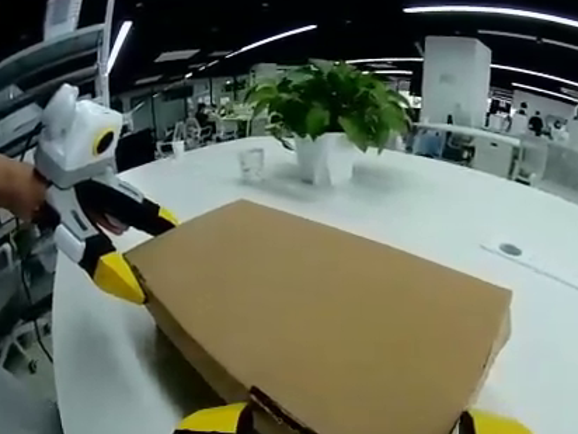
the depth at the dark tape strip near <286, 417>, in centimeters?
About 9.7 centimeters from the camera.

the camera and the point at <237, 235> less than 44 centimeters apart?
Yes.

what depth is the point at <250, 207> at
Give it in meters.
0.297 meters, roughly.

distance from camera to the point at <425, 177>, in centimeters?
The depth is 77.1 centimeters.

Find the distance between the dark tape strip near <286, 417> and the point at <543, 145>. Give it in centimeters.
Just about 221.2 centimeters.

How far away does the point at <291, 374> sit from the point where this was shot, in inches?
4.5 inches or so.

